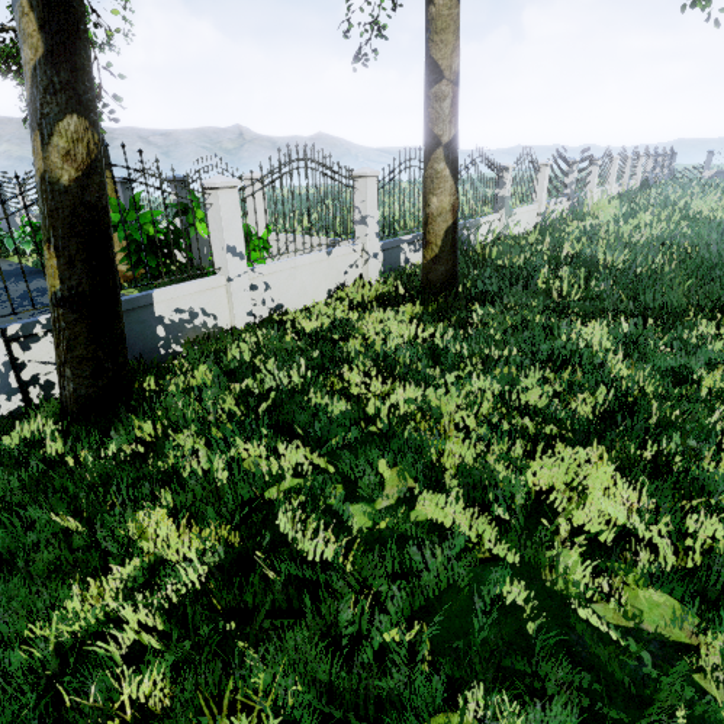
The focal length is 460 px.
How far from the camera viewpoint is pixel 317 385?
520cm

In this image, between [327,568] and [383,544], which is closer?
[327,568]

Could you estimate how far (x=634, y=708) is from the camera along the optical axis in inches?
96.0

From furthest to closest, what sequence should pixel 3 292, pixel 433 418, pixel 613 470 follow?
pixel 3 292, pixel 433 418, pixel 613 470

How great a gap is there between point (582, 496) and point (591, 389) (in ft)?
6.87

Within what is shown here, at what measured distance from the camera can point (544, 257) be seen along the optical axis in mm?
10938

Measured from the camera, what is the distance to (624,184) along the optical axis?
25.5 meters

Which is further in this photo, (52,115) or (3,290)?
(3,290)

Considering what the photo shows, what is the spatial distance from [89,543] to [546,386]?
171 inches

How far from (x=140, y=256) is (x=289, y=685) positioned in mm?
10280

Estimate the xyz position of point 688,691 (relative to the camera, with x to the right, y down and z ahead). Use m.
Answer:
(1.51, 1.53, 2.26)

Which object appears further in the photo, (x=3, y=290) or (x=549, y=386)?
(x=3, y=290)

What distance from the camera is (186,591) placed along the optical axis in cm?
268

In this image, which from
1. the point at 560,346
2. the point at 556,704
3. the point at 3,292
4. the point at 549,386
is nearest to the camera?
the point at 556,704

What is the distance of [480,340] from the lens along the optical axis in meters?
6.24

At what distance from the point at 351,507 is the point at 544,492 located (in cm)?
160

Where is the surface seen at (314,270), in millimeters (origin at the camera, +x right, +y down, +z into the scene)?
(-879, -1663, 8362)

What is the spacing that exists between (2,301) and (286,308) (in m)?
7.87

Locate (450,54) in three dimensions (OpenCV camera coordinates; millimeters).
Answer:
(1207, -4234, 6402)

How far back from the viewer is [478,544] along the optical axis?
351 centimetres

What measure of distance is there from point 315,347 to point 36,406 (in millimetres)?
3400

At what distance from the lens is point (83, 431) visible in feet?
14.1

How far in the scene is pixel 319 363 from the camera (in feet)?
18.5
